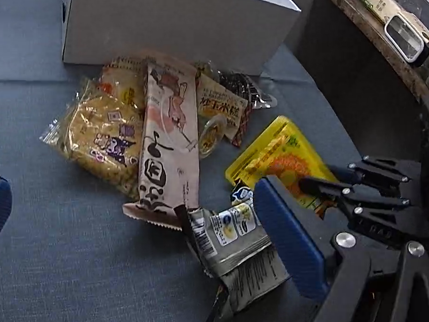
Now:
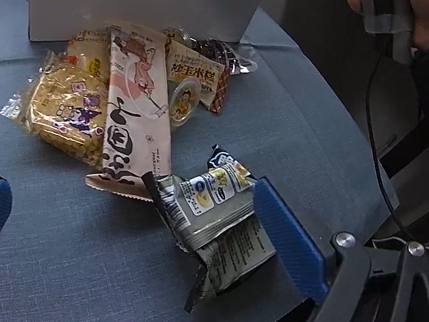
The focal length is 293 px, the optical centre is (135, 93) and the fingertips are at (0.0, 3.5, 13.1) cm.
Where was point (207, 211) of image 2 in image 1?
[232, 241]
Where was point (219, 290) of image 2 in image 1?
[236, 311]
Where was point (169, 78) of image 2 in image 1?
[198, 113]
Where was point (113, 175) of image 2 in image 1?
[149, 205]
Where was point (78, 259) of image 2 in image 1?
[109, 279]
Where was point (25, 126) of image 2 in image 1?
[63, 152]
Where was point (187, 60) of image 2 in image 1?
[214, 94]
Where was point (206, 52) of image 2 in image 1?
[231, 86]
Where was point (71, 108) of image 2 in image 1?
[107, 137]
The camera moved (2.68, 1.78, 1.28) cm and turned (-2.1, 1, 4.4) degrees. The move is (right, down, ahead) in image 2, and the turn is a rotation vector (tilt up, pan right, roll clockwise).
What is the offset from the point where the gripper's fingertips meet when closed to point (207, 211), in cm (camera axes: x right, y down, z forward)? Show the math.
In image 1: (232, 241)
Lens distortion: too large to triangulate
Depth: about 17.0 cm
Right of the camera: about 4.5 cm
Down from the camera: about 7.4 cm
From the fingertips = (right, down, depth) - fingertips = (4.5, 7.4, 17.0) - (0.0, 3.5, 13.1) = (4.5, 3.9, 3.9) cm
Between the fingers? no
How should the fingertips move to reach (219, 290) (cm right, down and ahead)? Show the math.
In image 1: (236, 311)
Lens distortion: too large to triangulate
Depth: about 15.2 cm
Right of the camera: about 5.4 cm
Down from the camera: about 12.7 cm
From the fingertips = (right, down, depth) - fingertips = (5.4, 12.7, 15.2) - (0.0, 3.5, 13.1) = (5.4, 9.2, 2.1) cm
Between the fingers? no
